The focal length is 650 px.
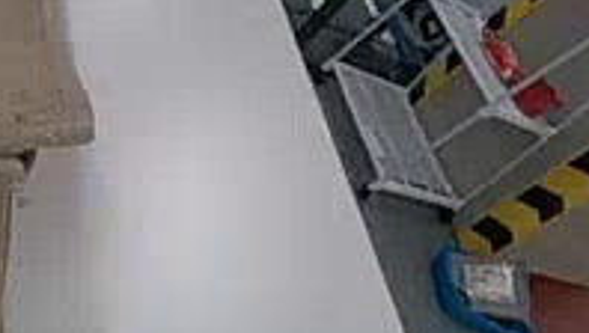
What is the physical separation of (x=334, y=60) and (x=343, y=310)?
2.06 m

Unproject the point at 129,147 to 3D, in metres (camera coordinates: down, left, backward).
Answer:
(-0.012, 0.103, -0.390)

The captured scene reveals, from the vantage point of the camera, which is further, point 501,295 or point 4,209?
point 501,295

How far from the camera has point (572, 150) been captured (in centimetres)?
213.3

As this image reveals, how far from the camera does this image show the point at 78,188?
34.5cm

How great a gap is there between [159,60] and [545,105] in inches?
69.83

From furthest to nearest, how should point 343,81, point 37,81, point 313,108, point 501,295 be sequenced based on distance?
point 343,81 → point 501,295 → point 313,108 → point 37,81

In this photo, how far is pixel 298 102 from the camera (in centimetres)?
55.1

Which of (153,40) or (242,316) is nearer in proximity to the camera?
(242,316)

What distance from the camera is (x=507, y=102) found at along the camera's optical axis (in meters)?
1.99

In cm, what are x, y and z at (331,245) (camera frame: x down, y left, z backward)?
(5.5, -2.4, -46.0)

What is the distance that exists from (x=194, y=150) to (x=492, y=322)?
5.916 feet

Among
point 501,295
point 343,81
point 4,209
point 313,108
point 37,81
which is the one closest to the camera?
point 4,209

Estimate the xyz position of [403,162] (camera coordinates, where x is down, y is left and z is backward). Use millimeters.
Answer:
(-16, -357, -2292)

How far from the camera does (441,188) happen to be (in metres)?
2.35

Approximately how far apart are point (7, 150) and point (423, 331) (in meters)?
1.78

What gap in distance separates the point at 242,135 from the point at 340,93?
201.5cm

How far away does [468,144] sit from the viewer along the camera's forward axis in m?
2.38

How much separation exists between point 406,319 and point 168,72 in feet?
5.26

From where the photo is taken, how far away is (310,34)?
2.42 metres

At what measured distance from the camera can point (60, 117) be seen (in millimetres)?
342

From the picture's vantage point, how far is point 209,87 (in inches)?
18.96

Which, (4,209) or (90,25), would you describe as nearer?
(4,209)
